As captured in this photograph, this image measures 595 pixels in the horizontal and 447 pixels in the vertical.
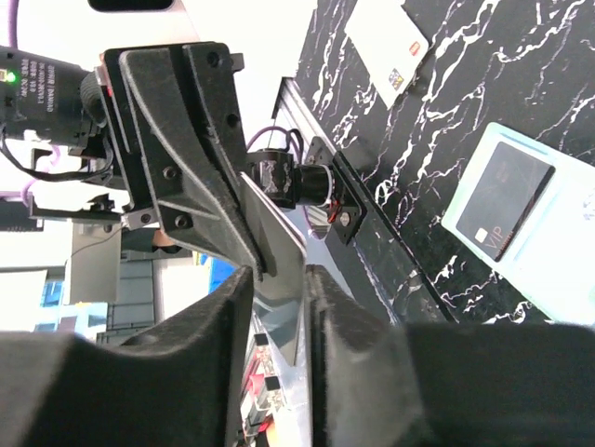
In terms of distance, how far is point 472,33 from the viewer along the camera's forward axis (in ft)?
1.080

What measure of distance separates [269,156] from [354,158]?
120mm

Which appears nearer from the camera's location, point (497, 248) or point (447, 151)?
point (497, 248)

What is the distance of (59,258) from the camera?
9.491ft

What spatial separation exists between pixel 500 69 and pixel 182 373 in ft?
1.138

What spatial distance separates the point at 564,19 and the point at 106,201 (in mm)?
535

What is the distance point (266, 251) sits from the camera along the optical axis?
16.7cm

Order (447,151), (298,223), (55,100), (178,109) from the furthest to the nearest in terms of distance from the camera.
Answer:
(298,223) → (447,151) → (55,100) → (178,109)

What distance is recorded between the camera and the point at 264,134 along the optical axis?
0.831 meters

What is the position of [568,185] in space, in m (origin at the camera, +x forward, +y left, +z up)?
(0.248, -0.185, 0.028)

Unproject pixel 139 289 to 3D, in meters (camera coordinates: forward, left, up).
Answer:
(2.520, 1.095, -0.429)

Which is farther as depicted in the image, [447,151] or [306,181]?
[306,181]

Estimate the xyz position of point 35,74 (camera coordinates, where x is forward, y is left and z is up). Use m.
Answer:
(0.213, 0.154, 0.089)

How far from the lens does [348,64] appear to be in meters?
0.529

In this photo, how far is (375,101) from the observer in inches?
18.44

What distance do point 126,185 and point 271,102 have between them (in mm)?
621

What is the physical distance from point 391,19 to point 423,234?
0.259 metres

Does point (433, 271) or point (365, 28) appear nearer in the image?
point (433, 271)

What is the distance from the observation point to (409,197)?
40.8 centimetres

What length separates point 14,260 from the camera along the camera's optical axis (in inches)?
109.00

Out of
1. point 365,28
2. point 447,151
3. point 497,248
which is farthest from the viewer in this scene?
point 365,28

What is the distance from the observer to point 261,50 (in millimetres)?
686

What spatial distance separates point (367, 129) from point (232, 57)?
0.306 m
